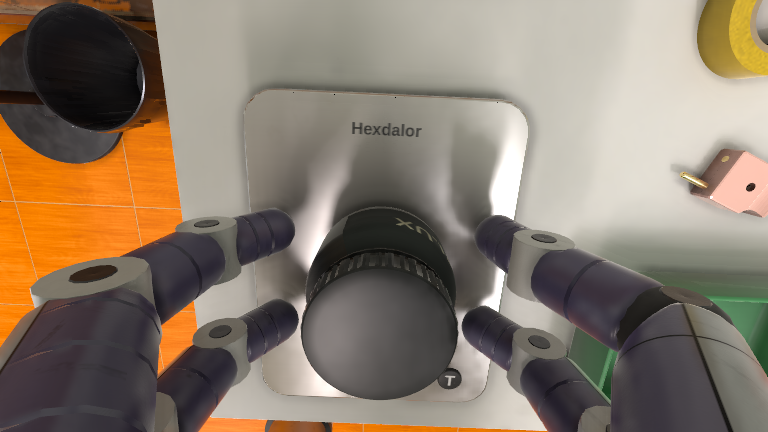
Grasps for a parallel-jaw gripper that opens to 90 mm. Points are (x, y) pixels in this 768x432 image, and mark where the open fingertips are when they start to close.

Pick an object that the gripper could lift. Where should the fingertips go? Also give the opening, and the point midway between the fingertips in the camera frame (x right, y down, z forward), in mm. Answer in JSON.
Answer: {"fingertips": [[294, 290], [467, 295]], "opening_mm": 90, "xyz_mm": [-2, 40, 172]}

